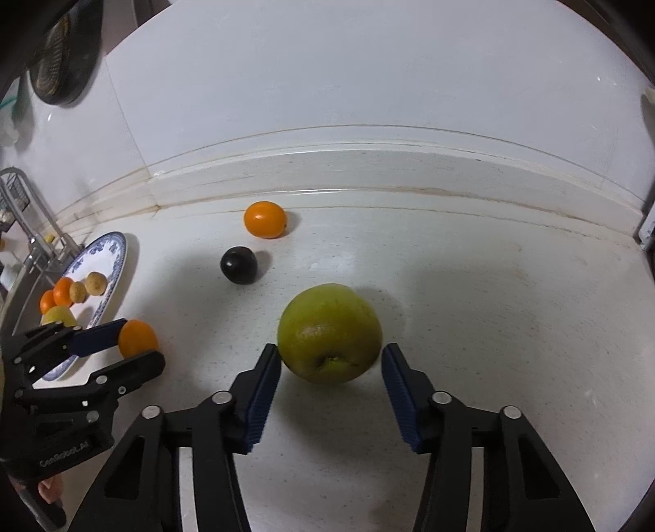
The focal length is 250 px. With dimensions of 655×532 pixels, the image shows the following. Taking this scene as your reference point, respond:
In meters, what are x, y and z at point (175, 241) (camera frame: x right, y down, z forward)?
(-0.161, -0.042, 0.224)

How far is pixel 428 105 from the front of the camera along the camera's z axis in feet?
0.542

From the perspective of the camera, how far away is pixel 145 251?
0.225m

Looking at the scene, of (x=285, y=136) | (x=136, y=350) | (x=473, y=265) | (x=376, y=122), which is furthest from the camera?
(x=285, y=136)

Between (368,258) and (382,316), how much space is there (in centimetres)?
4.8

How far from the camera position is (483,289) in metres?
0.151

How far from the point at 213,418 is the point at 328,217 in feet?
0.596

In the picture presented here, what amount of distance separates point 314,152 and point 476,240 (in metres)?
0.160

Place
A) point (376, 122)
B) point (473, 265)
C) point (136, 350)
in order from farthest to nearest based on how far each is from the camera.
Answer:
point (376, 122), point (473, 265), point (136, 350)

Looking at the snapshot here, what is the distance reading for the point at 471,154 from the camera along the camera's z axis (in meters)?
0.183

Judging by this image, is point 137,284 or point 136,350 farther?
point 137,284

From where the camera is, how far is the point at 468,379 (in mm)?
117

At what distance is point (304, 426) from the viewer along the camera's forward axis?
0.114 m

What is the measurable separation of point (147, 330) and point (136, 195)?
254mm

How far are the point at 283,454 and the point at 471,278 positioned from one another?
160 millimetres

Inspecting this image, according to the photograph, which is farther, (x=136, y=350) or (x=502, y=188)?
(x=502, y=188)

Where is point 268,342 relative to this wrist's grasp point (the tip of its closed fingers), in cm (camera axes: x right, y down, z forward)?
(-3.9, 0.0, 1.7)

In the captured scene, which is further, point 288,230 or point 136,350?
point 288,230

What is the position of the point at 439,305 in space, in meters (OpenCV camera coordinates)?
(0.068, 0.015, 0.148)

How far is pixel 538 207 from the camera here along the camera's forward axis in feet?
0.636

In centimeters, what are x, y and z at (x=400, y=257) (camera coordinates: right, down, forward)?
(5.0, -1.8, 17.6)

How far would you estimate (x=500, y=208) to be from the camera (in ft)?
0.654

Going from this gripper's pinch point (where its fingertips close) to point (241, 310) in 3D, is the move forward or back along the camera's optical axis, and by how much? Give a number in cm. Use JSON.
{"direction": "forward", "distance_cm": 3.3}

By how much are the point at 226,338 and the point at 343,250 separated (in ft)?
0.341

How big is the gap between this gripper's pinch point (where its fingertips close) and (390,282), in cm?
6.3

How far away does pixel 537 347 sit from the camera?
0.387 ft

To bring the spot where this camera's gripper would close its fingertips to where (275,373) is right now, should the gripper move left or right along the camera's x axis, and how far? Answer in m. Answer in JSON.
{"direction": "left", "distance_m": 0.026}
